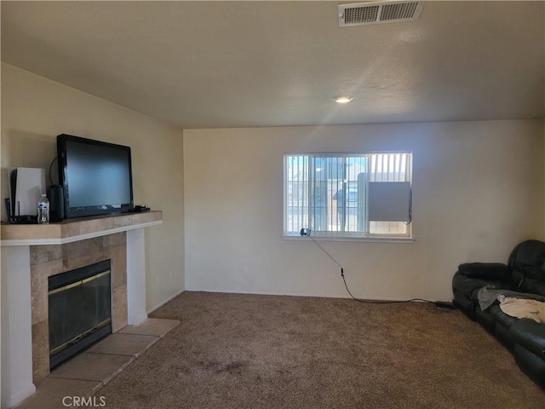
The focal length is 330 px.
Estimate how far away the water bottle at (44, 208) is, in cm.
227.7
